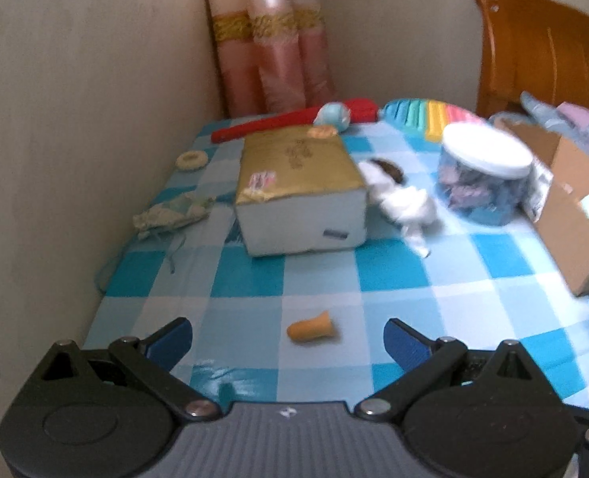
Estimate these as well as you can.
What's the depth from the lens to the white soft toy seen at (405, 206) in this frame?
Looks like 225 mm.
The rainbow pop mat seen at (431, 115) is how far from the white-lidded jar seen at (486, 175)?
They're about 293 mm apart.
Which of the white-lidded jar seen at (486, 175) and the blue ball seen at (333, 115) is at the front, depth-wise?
I'd say the white-lidded jar.
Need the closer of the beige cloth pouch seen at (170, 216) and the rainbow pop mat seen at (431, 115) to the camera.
The beige cloth pouch, it seems.
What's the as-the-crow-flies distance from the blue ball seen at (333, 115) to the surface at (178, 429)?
It's about 410 mm.
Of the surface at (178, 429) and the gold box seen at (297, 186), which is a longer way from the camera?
Looks like the gold box seen at (297, 186).
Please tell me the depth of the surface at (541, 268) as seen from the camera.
Depth: 195 mm.
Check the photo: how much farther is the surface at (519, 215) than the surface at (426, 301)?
The surface at (519, 215) is farther by 59 mm.
